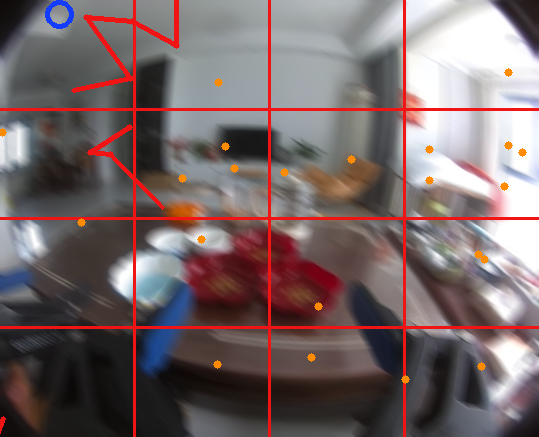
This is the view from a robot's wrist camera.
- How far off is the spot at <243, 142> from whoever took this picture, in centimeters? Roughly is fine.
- 309 cm
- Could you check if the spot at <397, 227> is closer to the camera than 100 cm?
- no
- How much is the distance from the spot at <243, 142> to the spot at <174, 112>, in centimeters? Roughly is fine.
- 130 cm
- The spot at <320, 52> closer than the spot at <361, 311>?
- no
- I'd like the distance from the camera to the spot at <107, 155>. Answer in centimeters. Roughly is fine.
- 355 cm
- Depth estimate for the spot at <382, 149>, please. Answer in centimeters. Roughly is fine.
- 234 cm
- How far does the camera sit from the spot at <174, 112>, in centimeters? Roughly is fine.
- 294 cm
